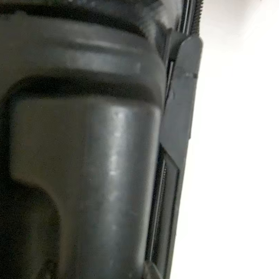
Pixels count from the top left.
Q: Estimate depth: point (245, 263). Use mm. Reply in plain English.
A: Point (245, 263) lies at roughly 272 millimetres from the camera.
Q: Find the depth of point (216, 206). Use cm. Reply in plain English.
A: Point (216, 206) appears at a camera distance of 26.9 centimetres.
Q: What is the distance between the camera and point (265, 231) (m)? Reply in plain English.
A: Point (265, 231) appears at a camera distance of 0.266 metres.
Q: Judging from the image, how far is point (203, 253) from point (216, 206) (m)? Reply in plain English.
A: Going straight from point (203, 253) to point (216, 206) covers 0.052 metres.
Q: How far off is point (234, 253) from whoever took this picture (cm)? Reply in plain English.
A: The distance from the camera to point (234, 253) is 27.2 centimetres.
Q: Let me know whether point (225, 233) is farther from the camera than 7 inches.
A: Yes.
